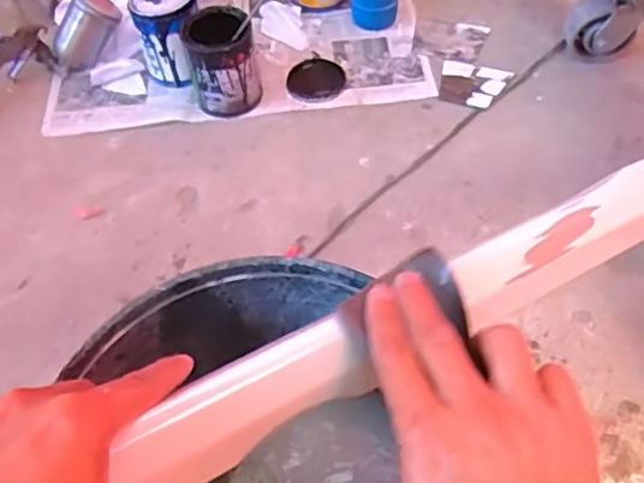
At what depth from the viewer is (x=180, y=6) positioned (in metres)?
1.027

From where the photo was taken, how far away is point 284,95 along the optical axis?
3.547 ft

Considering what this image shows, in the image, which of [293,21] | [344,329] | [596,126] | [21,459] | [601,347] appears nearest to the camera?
[21,459]

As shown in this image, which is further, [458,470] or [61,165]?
[61,165]

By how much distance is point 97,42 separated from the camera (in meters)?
1.111

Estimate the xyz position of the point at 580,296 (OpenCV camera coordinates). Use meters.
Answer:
(0.321, 0.068, 0.840)

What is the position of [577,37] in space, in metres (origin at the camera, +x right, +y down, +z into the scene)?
(0.397, -0.317, 1.054)

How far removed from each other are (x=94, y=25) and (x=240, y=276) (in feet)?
2.436

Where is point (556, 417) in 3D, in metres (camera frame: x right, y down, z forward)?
(0.101, 0.076, 0.292)

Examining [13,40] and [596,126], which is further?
[13,40]

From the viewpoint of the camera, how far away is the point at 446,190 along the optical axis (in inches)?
36.33

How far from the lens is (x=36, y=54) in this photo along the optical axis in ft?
3.741

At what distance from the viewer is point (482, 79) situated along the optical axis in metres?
1.061

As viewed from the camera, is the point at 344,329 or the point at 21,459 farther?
the point at 344,329

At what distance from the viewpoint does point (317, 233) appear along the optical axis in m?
0.918

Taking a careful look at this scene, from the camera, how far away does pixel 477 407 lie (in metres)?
0.289

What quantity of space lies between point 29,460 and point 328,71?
0.938 meters

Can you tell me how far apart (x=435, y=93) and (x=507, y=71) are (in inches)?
4.89

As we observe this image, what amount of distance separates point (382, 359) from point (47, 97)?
98.4 cm

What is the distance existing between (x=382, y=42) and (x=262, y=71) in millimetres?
209

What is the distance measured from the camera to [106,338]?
0.490 m

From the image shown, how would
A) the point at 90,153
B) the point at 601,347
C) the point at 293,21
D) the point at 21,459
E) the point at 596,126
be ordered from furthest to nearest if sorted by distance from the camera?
the point at 293,21 > the point at 90,153 > the point at 596,126 > the point at 601,347 > the point at 21,459

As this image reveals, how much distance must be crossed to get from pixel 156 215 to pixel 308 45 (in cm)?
41.5
